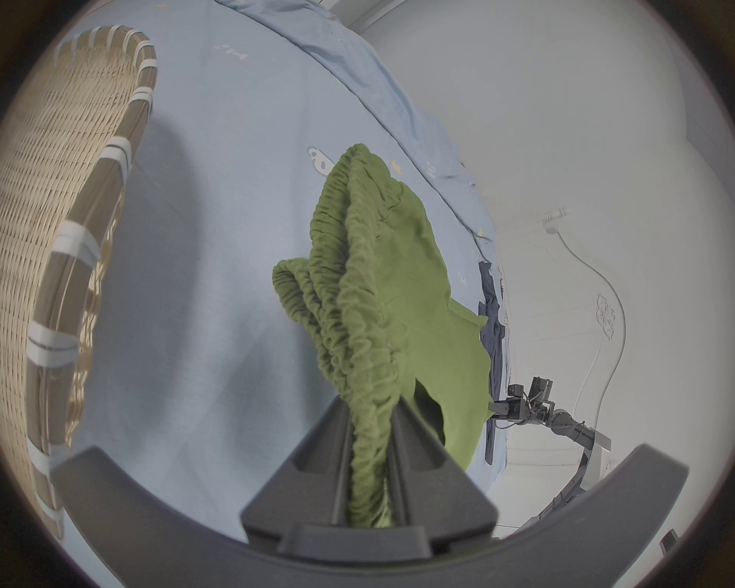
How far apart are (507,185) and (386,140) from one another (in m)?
1.611

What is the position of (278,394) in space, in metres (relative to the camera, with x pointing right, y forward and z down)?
(-0.061, 0.119, 0.068)

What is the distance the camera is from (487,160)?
118.8 cm

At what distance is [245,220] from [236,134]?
0.090 m

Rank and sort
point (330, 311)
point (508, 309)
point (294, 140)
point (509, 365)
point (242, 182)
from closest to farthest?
point (330, 311) < point (242, 182) < point (294, 140) < point (509, 365) < point (508, 309)

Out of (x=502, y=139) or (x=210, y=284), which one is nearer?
(x=210, y=284)

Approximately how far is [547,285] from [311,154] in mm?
1241

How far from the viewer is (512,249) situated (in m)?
1.066

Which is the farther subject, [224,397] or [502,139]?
[502,139]

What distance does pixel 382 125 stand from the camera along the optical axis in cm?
34.9

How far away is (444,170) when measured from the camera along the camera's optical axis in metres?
0.469

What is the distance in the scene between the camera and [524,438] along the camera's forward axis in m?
0.643

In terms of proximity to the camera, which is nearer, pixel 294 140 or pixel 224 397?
pixel 224 397

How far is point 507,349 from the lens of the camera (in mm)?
872

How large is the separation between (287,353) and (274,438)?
0.202 ft

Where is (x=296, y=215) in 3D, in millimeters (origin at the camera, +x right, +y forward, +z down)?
(-61, 158, -68)

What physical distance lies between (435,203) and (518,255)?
0.946 meters

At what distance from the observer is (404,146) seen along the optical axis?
1.266ft

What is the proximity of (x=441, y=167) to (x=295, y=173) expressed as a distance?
457 millimetres

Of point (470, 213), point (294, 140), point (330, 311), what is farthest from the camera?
point (470, 213)

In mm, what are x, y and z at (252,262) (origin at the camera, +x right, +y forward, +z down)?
(-80, 125, -22)

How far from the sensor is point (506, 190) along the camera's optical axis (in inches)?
53.41

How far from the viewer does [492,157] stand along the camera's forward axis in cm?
115.2
